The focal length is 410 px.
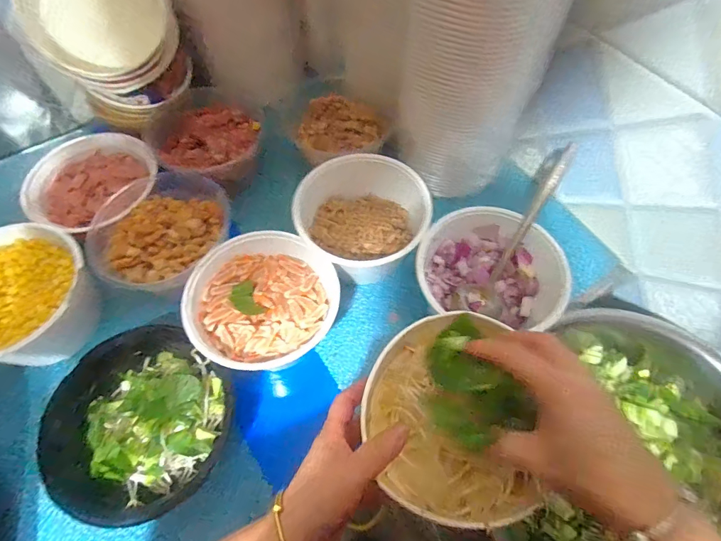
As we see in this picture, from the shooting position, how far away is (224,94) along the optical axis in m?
0.660

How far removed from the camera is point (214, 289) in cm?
49.1

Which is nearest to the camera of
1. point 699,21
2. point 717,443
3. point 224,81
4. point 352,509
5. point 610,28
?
point 352,509

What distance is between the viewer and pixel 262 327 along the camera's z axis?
18.35 inches

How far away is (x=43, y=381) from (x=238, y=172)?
0.366 m

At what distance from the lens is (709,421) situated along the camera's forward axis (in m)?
0.504

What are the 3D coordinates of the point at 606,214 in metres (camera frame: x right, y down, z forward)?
(0.348, -0.079, 0.584)

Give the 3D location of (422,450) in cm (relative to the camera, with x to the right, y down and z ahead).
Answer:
(5.0, 14.6, 33.7)

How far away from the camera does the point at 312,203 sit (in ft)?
1.804

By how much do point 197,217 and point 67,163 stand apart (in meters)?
0.247

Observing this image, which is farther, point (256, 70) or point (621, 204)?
point (256, 70)

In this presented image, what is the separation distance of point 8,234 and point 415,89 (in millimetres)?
533

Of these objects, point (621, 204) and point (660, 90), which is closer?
point (660, 90)

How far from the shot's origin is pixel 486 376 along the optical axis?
29.1cm

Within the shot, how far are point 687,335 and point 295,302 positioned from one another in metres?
0.519

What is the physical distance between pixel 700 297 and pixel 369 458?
0.497m

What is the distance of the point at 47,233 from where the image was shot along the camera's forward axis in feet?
1.679

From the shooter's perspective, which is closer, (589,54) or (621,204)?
(589,54)

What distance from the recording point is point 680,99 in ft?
1.434

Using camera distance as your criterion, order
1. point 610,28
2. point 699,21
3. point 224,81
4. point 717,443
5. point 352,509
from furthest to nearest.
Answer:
point 224,81 > point 717,443 > point 610,28 > point 699,21 > point 352,509

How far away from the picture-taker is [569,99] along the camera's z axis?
523 mm

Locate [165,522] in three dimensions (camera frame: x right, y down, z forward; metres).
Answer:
(-0.205, 0.264, 0.434)

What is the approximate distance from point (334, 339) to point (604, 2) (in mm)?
480
